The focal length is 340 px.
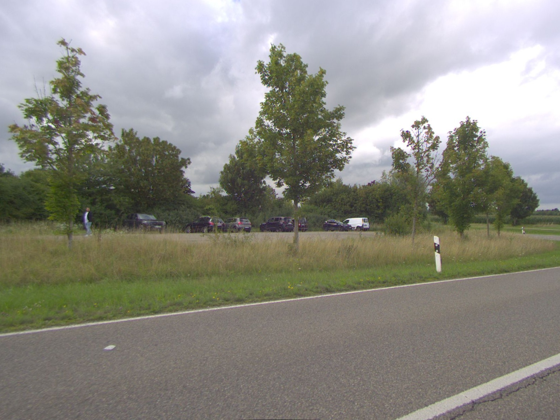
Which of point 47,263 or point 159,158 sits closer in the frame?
point 47,263

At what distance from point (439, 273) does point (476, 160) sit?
52.7 feet

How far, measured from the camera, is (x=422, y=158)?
18.3 m

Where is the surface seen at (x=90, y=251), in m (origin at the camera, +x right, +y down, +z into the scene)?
(-4.87, 1.03, 8.85)

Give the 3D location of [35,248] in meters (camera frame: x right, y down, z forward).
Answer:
(-6.56, 0.99, 9.26)

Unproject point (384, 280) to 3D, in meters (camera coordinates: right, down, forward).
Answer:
(2.40, 1.56, 7.90)

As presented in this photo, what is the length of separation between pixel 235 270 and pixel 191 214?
2717 cm

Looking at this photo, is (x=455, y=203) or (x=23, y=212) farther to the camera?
(x=23, y=212)

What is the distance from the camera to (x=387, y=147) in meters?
18.5

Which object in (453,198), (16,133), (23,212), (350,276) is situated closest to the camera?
(350,276)

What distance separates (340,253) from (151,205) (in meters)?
29.1

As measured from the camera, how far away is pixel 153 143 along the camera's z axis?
35568mm

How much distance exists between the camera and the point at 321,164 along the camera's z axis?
40.7ft

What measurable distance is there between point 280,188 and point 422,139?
8818 mm

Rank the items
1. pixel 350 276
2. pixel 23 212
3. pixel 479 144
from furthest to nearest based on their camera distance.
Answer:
pixel 23 212 → pixel 479 144 → pixel 350 276

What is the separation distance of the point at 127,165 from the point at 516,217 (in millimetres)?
75662

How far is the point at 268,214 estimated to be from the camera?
44.3m

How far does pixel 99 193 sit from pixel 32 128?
82.1ft

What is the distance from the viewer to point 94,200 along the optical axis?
31287 mm

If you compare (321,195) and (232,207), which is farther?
(321,195)

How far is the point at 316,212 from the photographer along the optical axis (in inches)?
2017

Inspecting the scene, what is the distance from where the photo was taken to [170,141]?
38705 mm

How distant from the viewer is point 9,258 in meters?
8.32
